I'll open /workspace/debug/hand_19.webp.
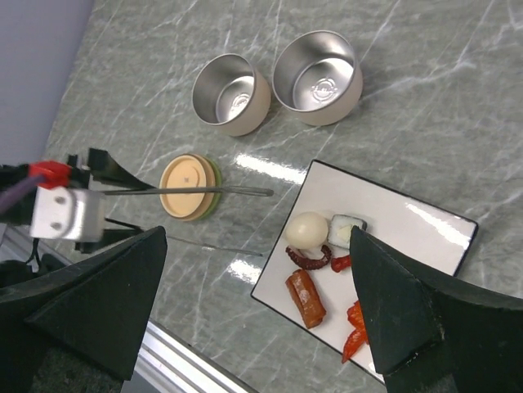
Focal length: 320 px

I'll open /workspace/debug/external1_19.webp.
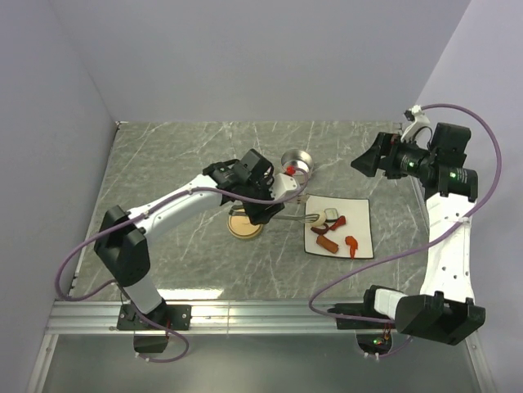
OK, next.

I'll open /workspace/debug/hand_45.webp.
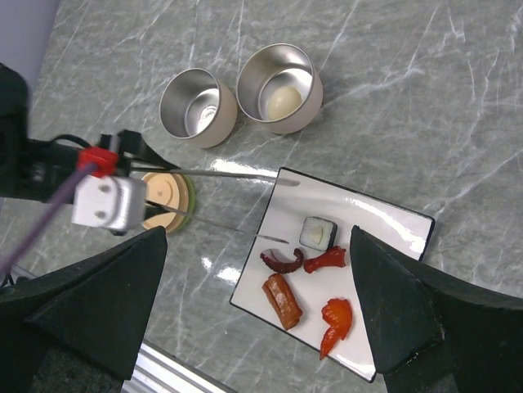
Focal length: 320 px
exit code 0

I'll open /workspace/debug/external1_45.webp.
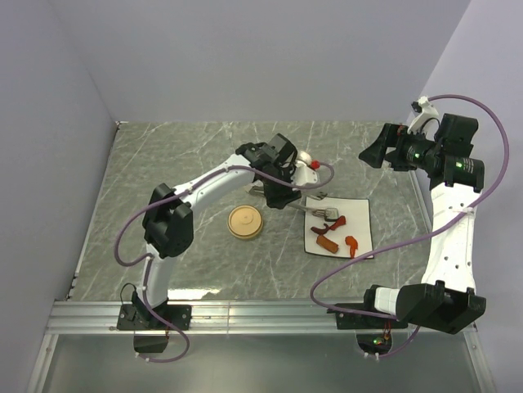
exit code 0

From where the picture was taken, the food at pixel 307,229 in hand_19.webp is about 41.1 cm away.
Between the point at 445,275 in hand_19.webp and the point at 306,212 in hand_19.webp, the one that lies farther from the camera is the point at 306,212 in hand_19.webp.
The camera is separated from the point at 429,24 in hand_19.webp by 43.0 cm.
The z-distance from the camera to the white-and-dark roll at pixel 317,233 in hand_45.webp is 42.5 cm.
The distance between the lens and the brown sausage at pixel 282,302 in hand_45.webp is 43.6 cm.
